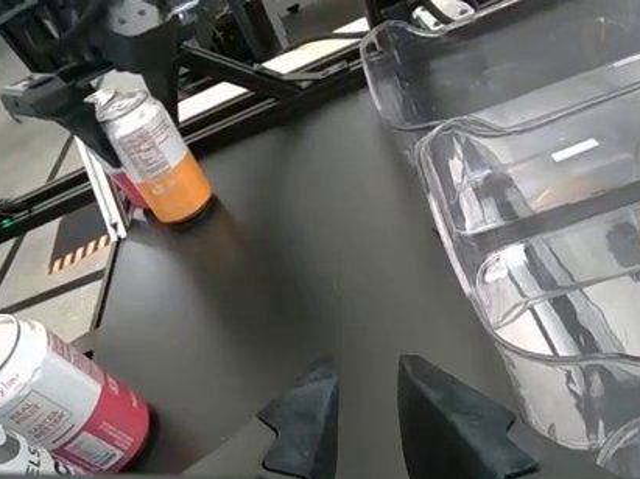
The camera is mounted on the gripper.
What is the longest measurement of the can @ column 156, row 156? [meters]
0.130 m
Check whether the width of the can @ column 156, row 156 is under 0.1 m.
yep
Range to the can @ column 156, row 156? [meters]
0.466 m
